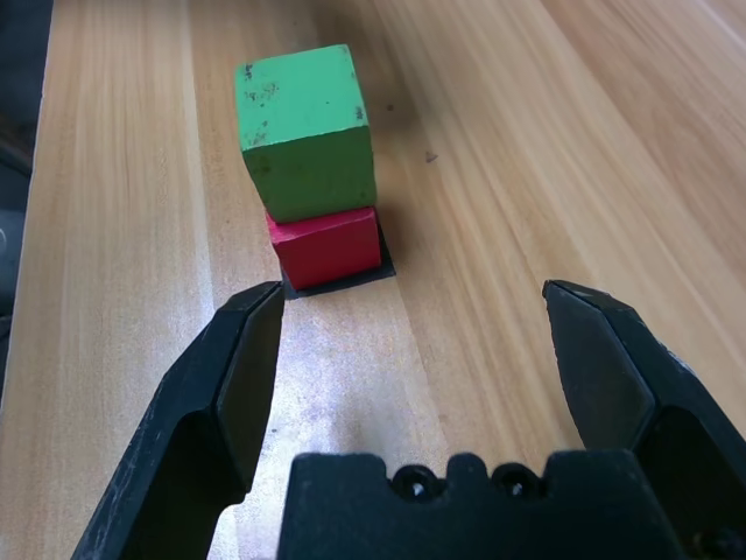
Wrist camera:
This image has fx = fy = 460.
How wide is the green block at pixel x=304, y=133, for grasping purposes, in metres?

0.039 m

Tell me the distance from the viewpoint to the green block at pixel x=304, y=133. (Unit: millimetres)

138 mm

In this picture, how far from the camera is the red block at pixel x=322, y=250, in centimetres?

18.0 cm

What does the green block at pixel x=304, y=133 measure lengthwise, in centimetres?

5.5 cm

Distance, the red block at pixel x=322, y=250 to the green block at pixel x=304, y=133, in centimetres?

5.3 cm

